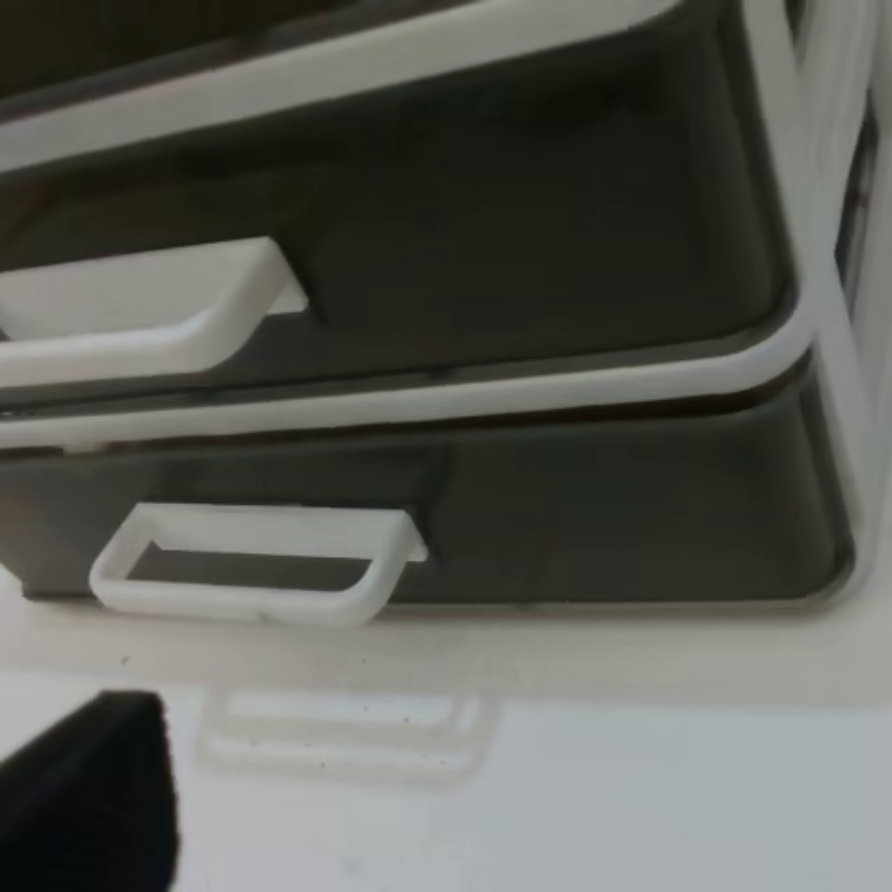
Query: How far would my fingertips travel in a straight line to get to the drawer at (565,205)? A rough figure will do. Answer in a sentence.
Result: The drawer at (565,205) sits 14 centimetres from the gripper's fingertips.
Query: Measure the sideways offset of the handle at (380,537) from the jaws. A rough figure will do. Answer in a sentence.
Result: The lateral shift required before the jaws line up with the handle at (380,537) is 5 centimetres left.
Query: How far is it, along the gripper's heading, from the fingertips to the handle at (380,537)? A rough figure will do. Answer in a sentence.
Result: Only counting the approach direction, the handle at (380,537) is forward of the fingertip plane by 21 centimetres.
